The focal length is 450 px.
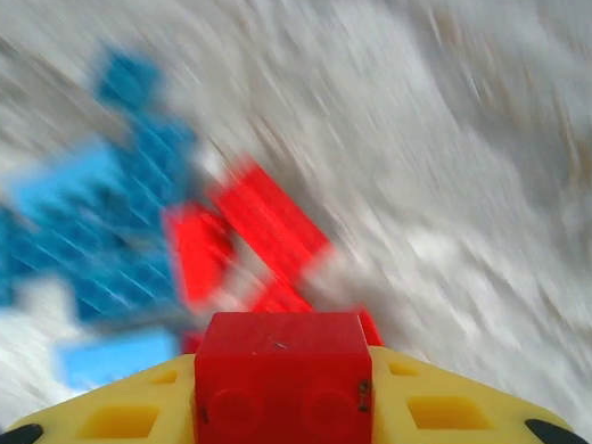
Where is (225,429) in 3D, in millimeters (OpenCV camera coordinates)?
(-12, 35, 76)

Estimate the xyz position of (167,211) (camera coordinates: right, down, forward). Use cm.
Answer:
(-6.7, -0.6, 23.1)

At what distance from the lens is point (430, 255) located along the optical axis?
0.232m

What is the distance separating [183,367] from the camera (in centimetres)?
8.3

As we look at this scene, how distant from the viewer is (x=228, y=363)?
76 mm

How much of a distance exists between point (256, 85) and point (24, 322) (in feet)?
0.650

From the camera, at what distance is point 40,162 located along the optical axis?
0.887ft

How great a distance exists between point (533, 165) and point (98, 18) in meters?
0.273

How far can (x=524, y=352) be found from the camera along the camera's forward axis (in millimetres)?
222

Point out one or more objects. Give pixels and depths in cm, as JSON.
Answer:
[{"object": "red lego", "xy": [281, 383], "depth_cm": 7.5}]

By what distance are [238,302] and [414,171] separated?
11.8cm

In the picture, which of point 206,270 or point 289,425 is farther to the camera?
point 206,270

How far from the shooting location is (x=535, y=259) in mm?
225

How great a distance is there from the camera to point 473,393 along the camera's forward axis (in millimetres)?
73

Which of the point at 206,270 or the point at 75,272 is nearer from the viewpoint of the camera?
the point at 206,270

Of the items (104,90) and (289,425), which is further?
(104,90)

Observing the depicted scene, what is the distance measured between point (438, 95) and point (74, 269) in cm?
21.9

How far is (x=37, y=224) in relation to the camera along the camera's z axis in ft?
0.793
